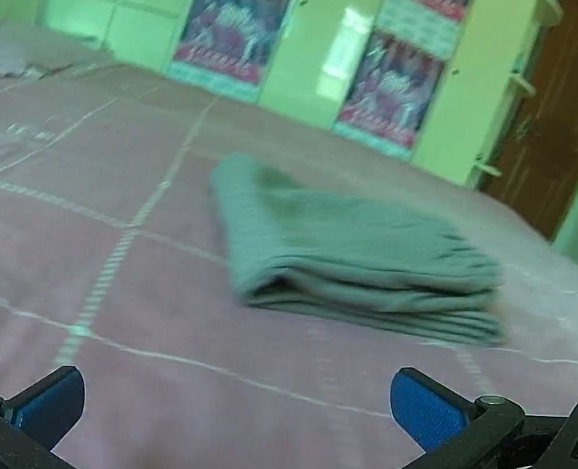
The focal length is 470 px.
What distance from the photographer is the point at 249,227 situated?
14.25 inches

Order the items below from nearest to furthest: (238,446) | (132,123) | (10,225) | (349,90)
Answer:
(238,446) → (10,225) → (132,123) → (349,90)

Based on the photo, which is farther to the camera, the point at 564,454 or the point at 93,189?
the point at 93,189

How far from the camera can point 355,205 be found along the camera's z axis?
507mm

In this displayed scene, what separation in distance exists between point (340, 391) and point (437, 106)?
1964 millimetres

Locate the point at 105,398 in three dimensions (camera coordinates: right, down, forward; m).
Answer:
(-0.080, 0.072, 0.186)

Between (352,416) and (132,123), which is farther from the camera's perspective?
(132,123)

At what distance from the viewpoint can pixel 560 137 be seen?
2561mm

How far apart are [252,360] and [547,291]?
65.4 cm

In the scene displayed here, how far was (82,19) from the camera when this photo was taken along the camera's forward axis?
1.651 meters

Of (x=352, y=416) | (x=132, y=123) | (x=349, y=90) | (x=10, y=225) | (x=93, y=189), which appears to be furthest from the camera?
(x=349, y=90)

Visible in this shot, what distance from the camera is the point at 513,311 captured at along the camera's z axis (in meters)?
0.553

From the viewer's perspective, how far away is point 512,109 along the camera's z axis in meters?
2.460

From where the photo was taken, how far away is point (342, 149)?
47.22 inches

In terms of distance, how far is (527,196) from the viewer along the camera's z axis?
2688mm

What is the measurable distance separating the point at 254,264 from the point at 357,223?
0.583ft

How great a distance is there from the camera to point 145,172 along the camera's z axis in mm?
488

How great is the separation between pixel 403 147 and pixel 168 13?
3.808 ft

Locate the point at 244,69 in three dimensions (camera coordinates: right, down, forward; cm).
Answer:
(-17.1, -67.9, 183.4)

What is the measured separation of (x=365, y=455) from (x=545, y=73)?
9.344ft

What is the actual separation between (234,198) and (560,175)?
292.1cm

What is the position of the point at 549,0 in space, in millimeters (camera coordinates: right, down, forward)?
(1339, -1184, 1882)
